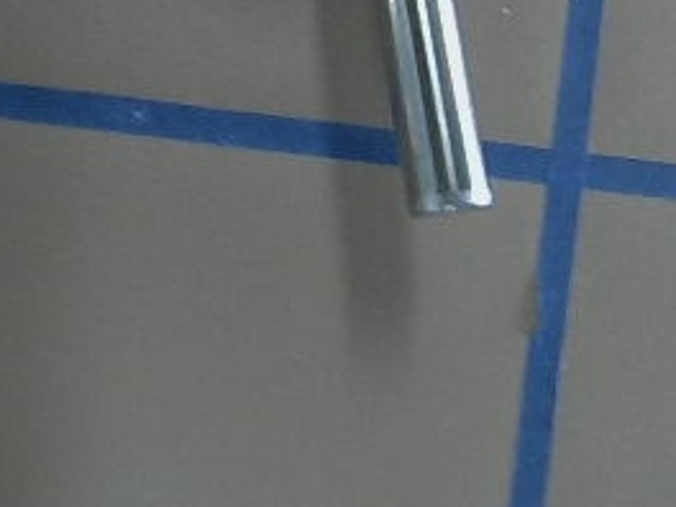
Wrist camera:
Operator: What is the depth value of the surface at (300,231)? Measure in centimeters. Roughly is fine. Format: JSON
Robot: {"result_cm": 32}
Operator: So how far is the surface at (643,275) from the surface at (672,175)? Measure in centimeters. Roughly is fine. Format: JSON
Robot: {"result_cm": 3}
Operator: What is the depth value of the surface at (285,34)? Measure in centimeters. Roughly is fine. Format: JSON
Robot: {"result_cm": 31}
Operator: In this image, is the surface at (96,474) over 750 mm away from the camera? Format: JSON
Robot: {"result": false}
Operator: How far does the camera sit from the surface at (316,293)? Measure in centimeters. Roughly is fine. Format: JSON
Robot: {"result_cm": 32}
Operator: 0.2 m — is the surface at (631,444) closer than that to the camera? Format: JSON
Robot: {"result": false}
